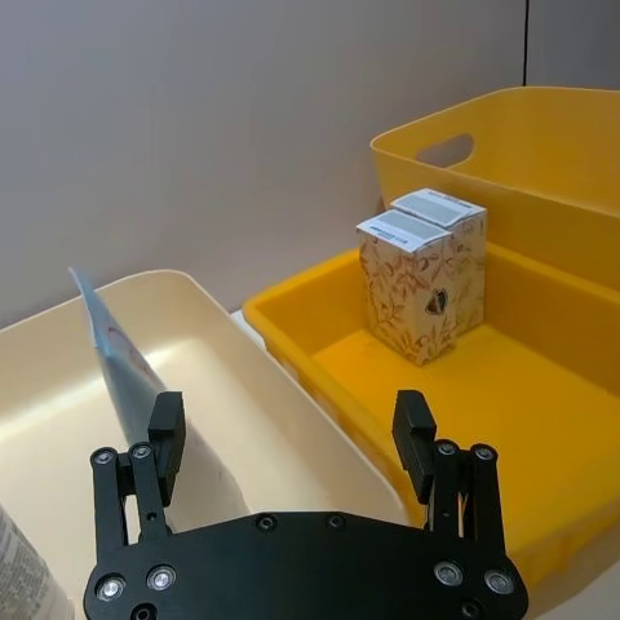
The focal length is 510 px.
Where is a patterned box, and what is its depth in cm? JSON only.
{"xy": [404, 251], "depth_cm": 32.7}
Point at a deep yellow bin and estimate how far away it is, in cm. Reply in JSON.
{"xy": [565, 162], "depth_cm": 51.0}
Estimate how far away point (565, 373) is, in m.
0.341
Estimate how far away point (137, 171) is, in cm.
41.6
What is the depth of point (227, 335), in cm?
37.3
